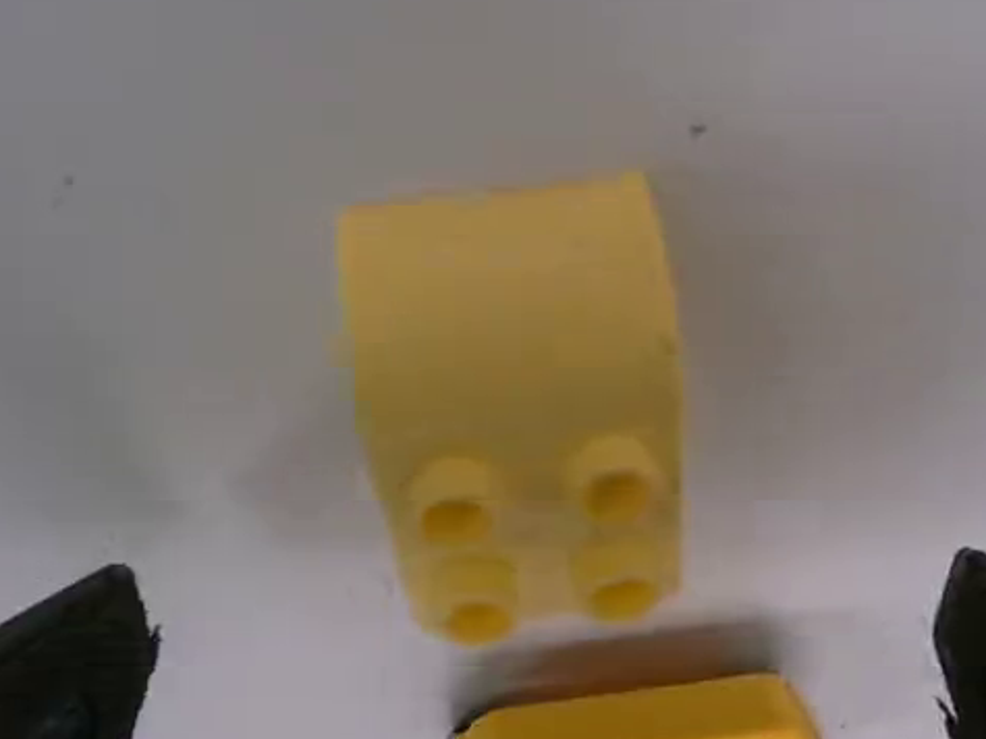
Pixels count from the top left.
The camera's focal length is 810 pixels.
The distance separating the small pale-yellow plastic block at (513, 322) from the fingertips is 37 millimeters.
